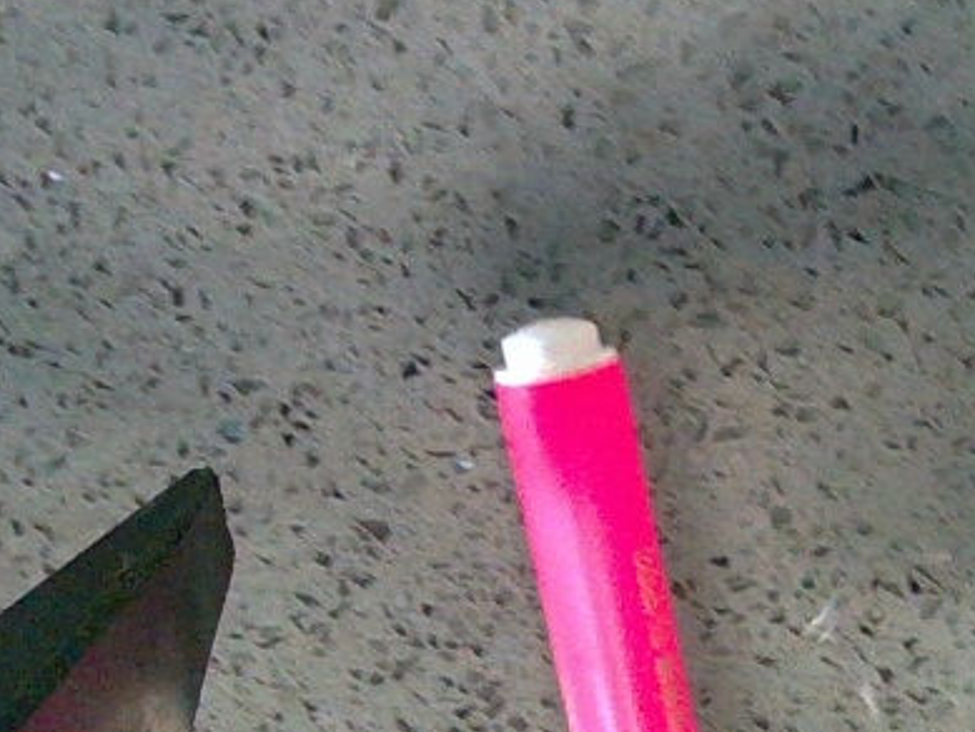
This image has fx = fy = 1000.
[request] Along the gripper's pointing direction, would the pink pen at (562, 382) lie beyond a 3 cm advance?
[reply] no
